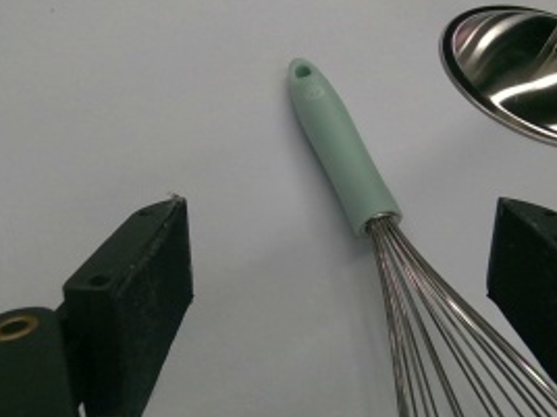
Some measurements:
Operator: what depth is pixel (516,158) at
A) 0.145 meters B) 0.249 meters
Robot: B) 0.249 meters
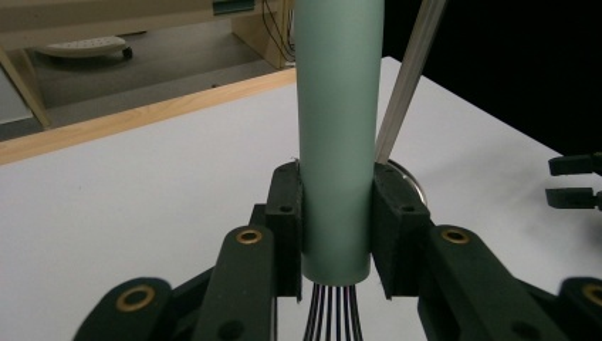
Operator: what depth is pixel (179,125) at
A) 0.759 meters B) 1.329 meters C) 0.433 meters
Robot: C) 0.433 meters
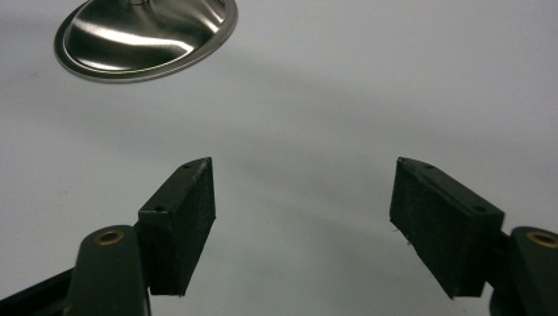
Operator: what depth is pixel (188,40) at
A) 0.199 meters B) 0.112 meters C) 0.356 meters D) 0.635 meters
Robot: A) 0.199 meters
